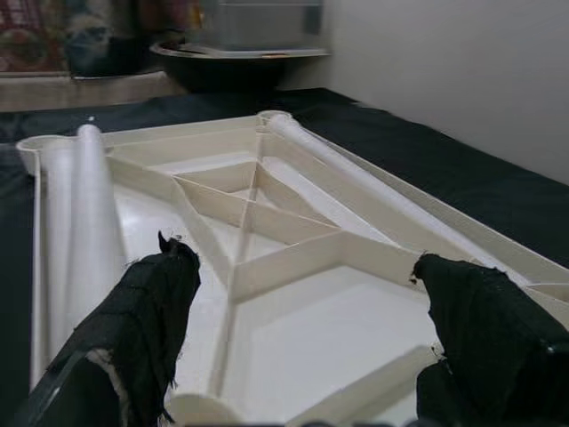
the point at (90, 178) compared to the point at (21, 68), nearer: point at (90, 178)
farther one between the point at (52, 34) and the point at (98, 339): point at (52, 34)
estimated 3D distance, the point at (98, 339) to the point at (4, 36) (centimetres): 111.9
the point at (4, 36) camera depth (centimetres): 86.0
